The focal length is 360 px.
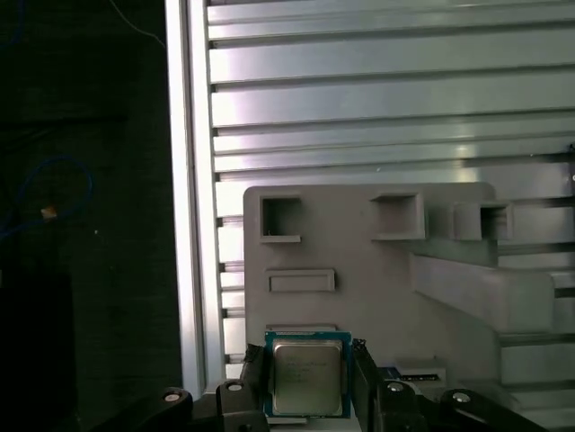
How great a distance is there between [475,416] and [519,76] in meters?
0.33

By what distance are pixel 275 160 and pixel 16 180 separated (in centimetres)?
123.3

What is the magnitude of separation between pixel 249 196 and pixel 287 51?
0.443 feet

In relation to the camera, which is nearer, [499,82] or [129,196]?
[499,82]

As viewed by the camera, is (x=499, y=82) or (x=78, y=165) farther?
(x=78, y=165)

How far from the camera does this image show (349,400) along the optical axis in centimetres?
14.6

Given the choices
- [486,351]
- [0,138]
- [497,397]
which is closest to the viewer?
[497,397]

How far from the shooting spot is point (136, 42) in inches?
46.61

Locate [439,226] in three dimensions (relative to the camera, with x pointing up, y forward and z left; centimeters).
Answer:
(-0.5, 30.6, -13.1)

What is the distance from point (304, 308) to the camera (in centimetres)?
30.3

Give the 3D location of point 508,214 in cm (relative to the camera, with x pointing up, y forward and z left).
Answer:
(0.4, 26.8, -16.7)

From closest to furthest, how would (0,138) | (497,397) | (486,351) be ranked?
(497,397)
(486,351)
(0,138)

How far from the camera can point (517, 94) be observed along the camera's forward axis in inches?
12.40

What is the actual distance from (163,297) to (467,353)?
102.5 centimetres

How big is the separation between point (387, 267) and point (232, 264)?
0.14 meters

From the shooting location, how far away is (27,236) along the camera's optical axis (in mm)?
1158

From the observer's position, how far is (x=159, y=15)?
46.90 inches

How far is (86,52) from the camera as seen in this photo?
118.4 centimetres

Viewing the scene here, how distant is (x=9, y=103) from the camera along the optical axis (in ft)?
3.87

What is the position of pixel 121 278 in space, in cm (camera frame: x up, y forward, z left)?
(-18.9, 115.4, 54.2)

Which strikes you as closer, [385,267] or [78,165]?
[385,267]

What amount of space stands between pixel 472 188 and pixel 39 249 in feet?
4.27

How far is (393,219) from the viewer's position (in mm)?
306
